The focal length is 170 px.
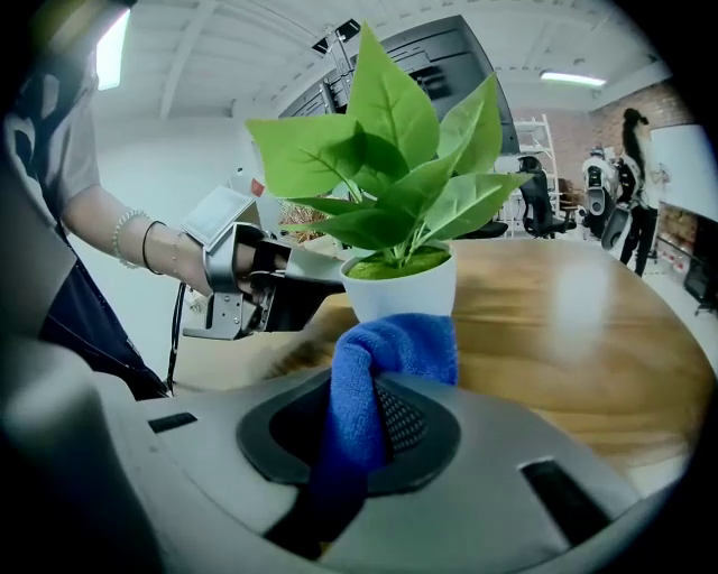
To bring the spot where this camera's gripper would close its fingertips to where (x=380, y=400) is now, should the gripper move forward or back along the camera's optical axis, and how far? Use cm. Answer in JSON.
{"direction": "back", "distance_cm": 2.3}

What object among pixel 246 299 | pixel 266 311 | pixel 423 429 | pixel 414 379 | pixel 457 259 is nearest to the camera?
pixel 423 429

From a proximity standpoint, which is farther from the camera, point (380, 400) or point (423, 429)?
point (380, 400)

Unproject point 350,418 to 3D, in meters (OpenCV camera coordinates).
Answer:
(-0.004, 0.069, 0.075)

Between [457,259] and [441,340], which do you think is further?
[457,259]

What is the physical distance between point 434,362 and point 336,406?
70 millimetres

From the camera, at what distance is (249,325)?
0.139 metres

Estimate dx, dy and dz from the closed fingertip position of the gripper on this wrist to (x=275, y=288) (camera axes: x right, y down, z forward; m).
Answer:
(-0.075, -0.050, 0.054)

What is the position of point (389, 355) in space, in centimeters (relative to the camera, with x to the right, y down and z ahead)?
(2.0, 4.3, 9.9)

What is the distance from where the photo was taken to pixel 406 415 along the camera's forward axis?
2.53 inches

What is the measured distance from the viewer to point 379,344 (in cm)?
9.9

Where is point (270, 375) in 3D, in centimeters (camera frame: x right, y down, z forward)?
(-9.6, 9.9, 16.4)

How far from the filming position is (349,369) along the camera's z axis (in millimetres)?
90

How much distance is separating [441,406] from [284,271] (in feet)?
0.479

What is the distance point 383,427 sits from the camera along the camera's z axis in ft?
0.255

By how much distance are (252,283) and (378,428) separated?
0.522ft

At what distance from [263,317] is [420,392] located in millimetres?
168

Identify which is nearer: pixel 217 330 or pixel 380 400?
pixel 380 400

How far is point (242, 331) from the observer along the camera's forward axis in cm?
13.3

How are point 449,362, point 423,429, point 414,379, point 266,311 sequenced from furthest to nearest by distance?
1. point 266,311
2. point 449,362
3. point 414,379
4. point 423,429

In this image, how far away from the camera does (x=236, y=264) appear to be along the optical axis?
0.130 metres

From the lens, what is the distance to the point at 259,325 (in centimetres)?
16.9

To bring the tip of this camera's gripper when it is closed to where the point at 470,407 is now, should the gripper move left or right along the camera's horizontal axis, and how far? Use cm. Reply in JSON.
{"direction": "right", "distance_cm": 5.3}

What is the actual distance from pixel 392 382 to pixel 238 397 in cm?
7.5

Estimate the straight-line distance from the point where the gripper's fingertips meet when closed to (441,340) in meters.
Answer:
0.067

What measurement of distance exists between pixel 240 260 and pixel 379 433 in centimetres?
16.8

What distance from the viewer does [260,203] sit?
136.4 cm
